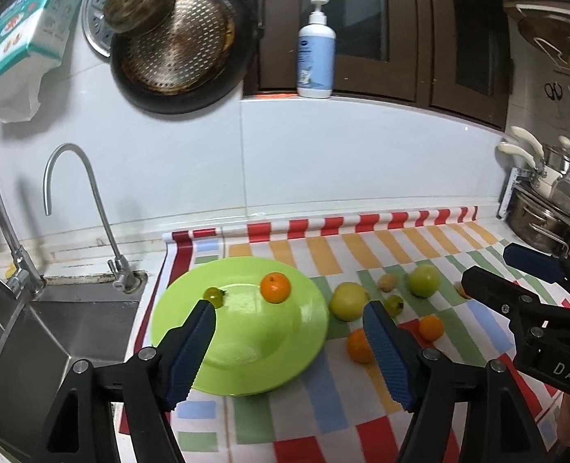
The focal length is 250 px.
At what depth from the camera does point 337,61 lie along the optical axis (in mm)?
395

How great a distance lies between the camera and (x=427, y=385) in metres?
0.058

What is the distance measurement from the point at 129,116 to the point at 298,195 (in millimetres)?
331

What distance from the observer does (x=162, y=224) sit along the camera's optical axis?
16.91 inches

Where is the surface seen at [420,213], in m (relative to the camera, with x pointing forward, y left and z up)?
(0.490, -0.294, 0.041)

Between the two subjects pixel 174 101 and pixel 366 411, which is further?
pixel 174 101

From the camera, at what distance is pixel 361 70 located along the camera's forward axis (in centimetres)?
40.9

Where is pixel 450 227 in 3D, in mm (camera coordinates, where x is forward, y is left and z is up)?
(510, -398, 13)

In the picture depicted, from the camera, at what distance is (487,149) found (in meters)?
0.466

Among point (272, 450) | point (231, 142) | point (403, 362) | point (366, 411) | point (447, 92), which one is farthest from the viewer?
point (447, 92)

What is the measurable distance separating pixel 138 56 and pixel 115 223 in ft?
1.014

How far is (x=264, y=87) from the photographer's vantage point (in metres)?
0.404

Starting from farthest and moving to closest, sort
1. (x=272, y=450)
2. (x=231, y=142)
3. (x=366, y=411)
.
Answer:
(x=231, y=142), (x=366, y=411), (x=272, y=450)

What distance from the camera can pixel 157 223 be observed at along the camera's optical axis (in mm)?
427

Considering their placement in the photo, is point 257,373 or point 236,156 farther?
point 236,156

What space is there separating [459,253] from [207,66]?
553 millimetres

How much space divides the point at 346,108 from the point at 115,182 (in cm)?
42.6

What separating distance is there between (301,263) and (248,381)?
0.223 m

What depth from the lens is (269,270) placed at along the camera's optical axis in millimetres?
369

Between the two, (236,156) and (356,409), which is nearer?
(356,409)

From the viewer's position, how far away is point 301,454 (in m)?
0.161

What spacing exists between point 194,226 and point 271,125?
0.218 m

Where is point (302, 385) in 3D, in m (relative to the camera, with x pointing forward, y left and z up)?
(0.227, -0.018, -0.161)
